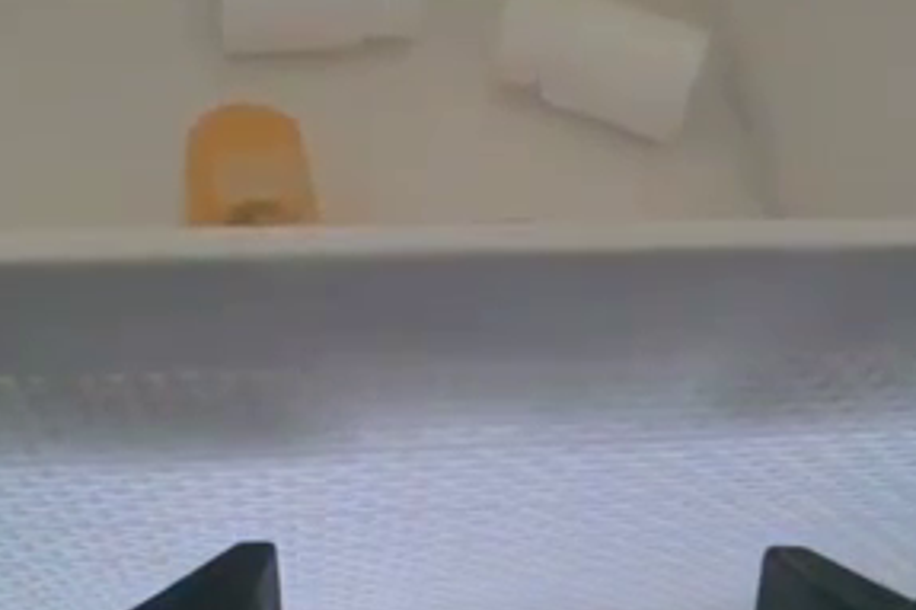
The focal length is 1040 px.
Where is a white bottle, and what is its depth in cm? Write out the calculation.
Location: (608, 55)
Edge pixels: (501, 28), (690, 88)
Apparent size = √((690 - 501)² + (88 - 28)²) = 198 px
Physical size ≈ 7.0 cm
Depth = focal length · physical size / apparent size = 1040 · 7.0 / 198 = 36.8 cm
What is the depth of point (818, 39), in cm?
32.8
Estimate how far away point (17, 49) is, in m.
0.367
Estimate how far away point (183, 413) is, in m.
0.108
